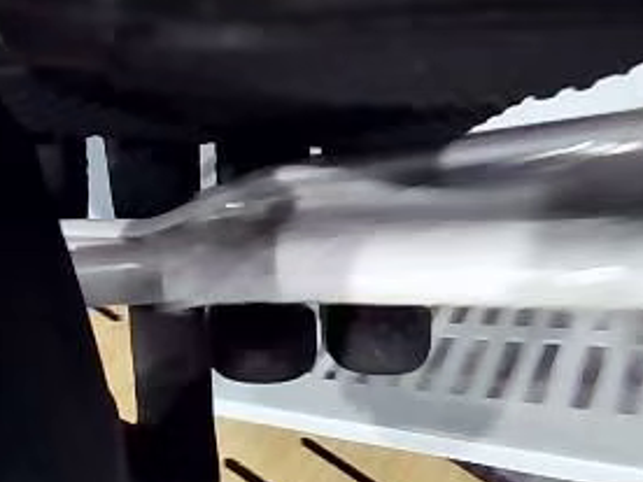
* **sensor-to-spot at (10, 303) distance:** 6 cm
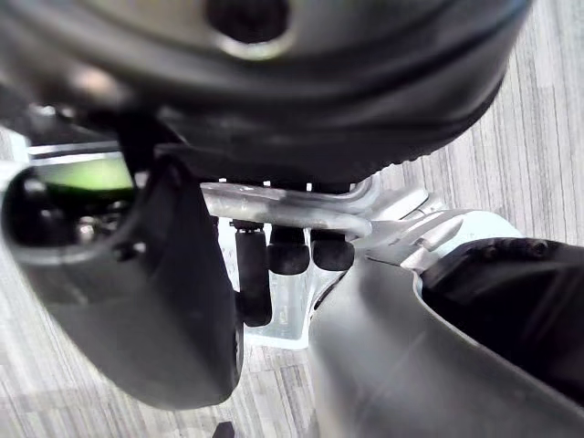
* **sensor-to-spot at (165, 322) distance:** 6 cm
